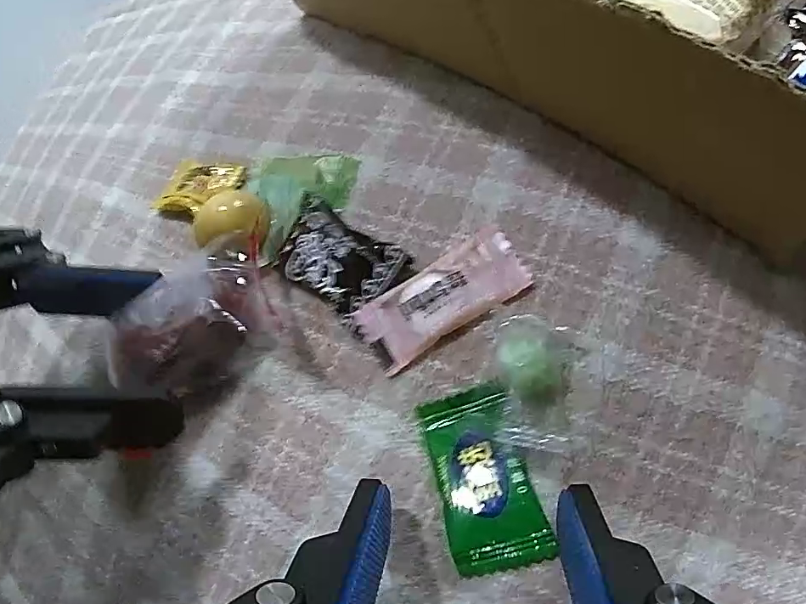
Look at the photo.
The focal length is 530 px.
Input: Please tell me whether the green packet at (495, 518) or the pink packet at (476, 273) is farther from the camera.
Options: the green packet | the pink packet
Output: the pink packet
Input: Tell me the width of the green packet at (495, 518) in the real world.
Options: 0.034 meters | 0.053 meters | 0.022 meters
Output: 0.022 meters
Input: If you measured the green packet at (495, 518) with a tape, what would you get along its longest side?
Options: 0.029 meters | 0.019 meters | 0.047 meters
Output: 0.047 meters
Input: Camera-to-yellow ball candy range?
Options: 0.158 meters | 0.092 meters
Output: 0.158 meters
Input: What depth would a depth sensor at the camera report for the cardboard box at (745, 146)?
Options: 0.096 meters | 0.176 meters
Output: 0.096 meters
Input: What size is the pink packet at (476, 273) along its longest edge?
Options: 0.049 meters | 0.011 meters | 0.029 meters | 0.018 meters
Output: 0.049 meters
